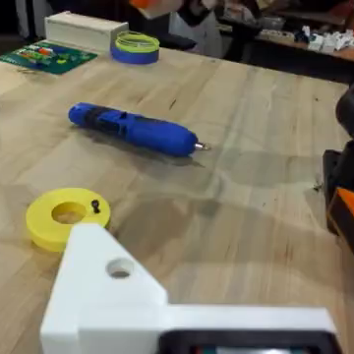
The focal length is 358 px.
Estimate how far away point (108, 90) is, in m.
0.718
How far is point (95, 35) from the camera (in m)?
0.897
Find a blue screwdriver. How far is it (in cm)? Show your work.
Pixel: (134, 129)
Endpoints: (131, 144), (140, 115)
Size in pixels = √((140 - 131)² + (144 - 115)²) = 30 px
Actual size ≈ 4.5 cm
Distance from the camera = focal length · actual size / size in pixels = 358 · 4.5 / 30 = 53.7 cm
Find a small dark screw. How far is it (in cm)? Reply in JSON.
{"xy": [95, 205], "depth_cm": 39.6}
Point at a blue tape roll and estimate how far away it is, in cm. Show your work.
Pixel: (135, 58)
Endpoints: (111, 52), (157, 59)
Size in pixels = √((157 - 111)² + (59 - 52)²) = 47 px
Actual size ≈ 11.2 cm
Distance from the camera = focal length · actual size / size in pixels = 358 · 11.2 / 47 = 85.3 cm
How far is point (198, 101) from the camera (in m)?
0.711
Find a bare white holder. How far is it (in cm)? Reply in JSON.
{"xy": [111, 286], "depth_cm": 11.5}
